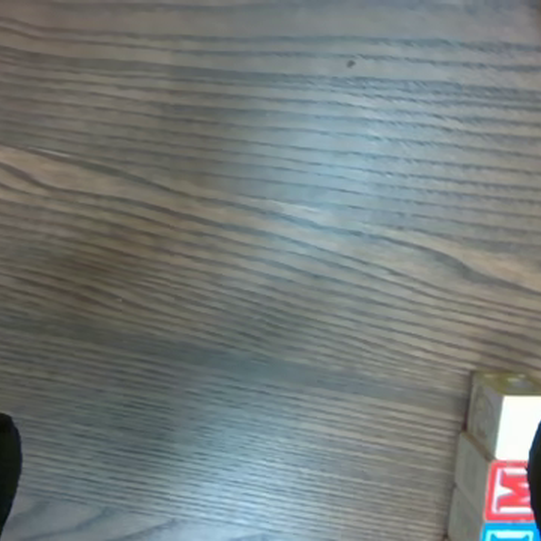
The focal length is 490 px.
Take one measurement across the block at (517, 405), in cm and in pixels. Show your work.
Physical span ≈ 4.1 cm
Endpoints: (510, 459), (522, 374)
Apparent span = √((522 - 510)² + (459 - 374)²) = 86 px
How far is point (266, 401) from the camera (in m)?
0.235
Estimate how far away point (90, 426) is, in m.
0.231
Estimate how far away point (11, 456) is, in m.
0.086
